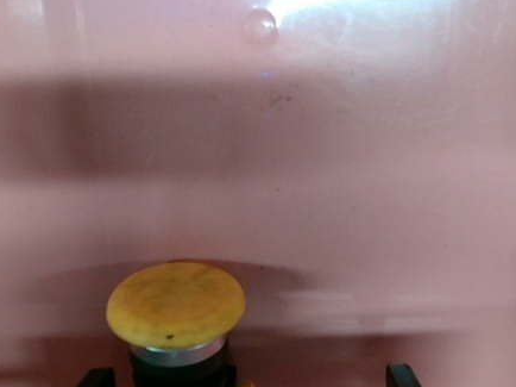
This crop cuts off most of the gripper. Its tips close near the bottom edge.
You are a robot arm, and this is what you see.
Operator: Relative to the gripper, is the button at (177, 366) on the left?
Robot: Yes
